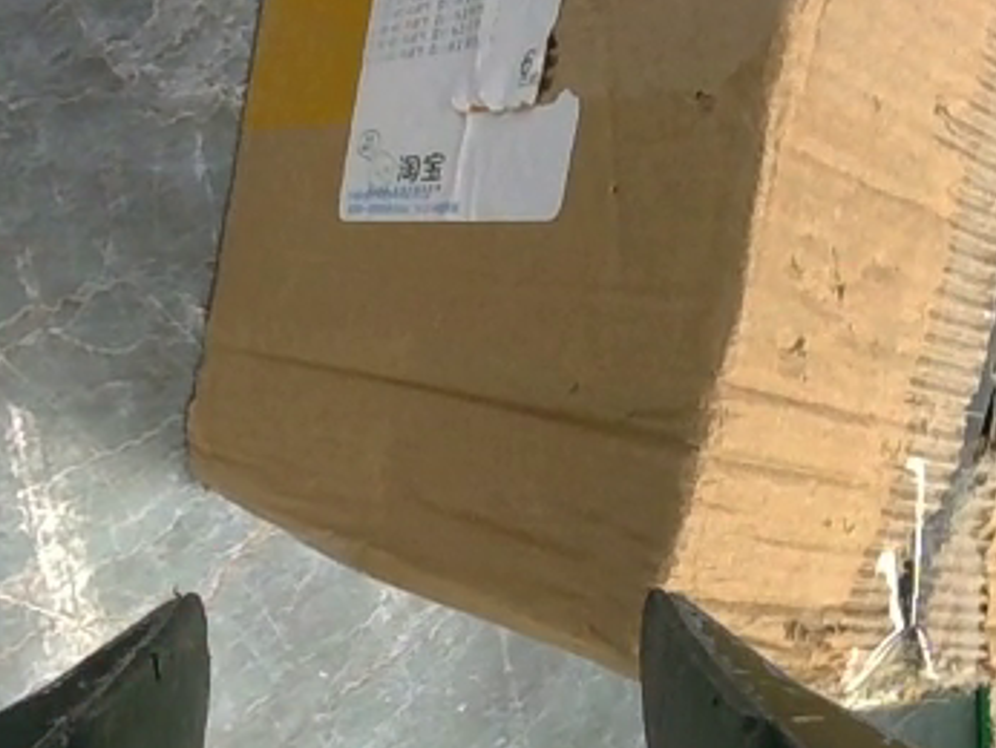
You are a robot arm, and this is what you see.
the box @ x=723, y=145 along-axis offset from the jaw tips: 6.8 cm
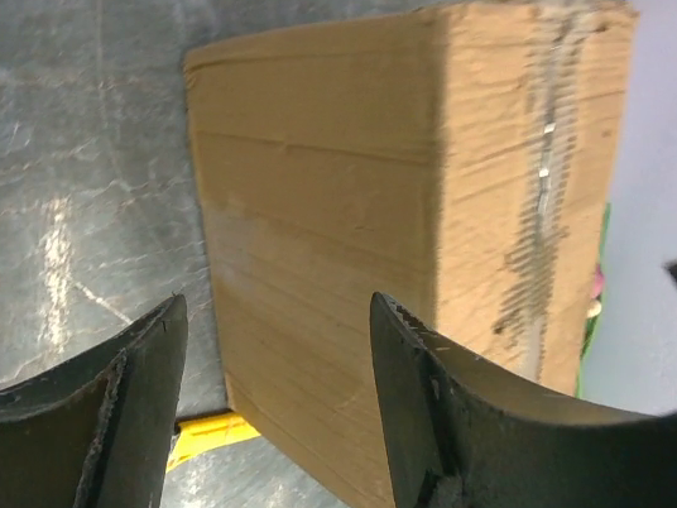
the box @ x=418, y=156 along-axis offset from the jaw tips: 4.7 cm
